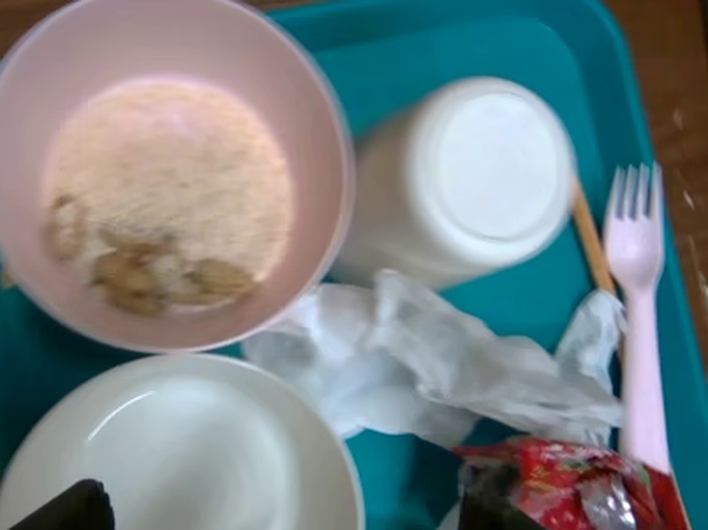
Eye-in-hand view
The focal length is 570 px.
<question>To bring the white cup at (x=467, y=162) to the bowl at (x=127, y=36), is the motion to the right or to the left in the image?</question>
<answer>left</answer>
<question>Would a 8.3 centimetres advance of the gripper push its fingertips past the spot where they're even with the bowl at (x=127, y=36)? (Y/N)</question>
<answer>N</answer>
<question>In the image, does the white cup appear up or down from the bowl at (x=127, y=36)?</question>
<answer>down</answer>
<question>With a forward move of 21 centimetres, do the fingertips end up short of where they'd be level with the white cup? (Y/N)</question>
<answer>N</answer>
